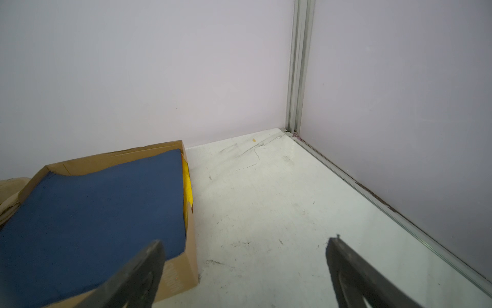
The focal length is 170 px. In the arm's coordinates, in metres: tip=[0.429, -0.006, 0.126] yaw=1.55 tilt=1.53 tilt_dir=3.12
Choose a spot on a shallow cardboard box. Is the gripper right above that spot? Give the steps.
Shallow cardboard box: at (180, 273)
Where the gripper would land: below the image
Gap right in the image ≈ -0.061 m
Gap up in the image ≈ 0.029 m
Image right, in the arm's axes = (cos(yaw), sin(yaw)) = (cos(1.55), sin(1.55)) = (0.021, 1.000)
Image up, in the arm's axes = (-sin(yaw), cos(yaw)) = (-1.000, 0.021)
Move = gap right × image right + gap up × image up = -0.061 × (0.021, 1.000) + 0.029 × (-1.000, 0.021) = (-0.030, -0.060) m
Goal = tip + move = (0.429, -0.006) + (-0.030, -0.060) = (0.399, -0.066) m
Distance to move = √((-0.030)² + (-0.060)²) = 0.067 m
Lined up (within 0.02 m)? 0.067 ≥ 0.02, so no
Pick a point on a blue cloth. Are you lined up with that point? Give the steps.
Blue cloth: at (86, 220)
Where the gripper would land: below the image
Gap right in the image ≈ -0.186 m
Gap up in the image ≈ 0.081 m
Image right, in the arm's axes = (cos(yaw), sin(yaw)) = (cos(1.55), sin(1.55)) = (0.021, 1.000)
Image up, in the arm's axes = (-sin(yaw), cos(yaw)) = (-1.000, 0.021)
Move = gap right × image right + gap up × image up = -0.186 × (0.021, 1.000) + 0.081 × (-1.000, 0.021) = (-0.085, -0.184) m
Goal = tip + move = (0.429, -0.006) + (-0.085, -0.184) = (0.344, -0.190) m
Distance to move = √((-0.085)² + (-0.184)²) = 0.203 m
Lined up (within 0.02 m)? 0.203 ≥ 0.02, so no
